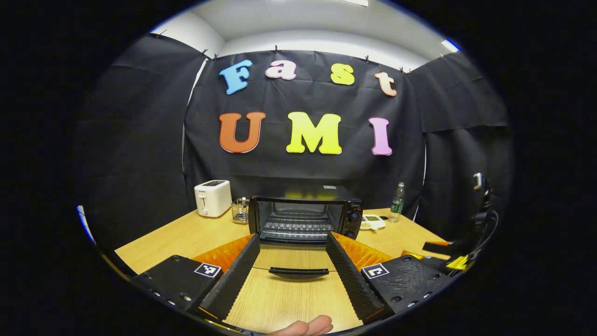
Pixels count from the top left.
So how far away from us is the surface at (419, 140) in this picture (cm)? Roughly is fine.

Around 88 cm

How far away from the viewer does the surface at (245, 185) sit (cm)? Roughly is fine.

Around 92 cm

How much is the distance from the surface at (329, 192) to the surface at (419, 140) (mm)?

Around 1033 mm

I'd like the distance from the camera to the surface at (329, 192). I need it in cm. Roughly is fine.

Around 52 cm

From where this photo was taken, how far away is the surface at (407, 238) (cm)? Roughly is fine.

Around 42 cm

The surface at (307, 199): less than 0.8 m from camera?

Yes

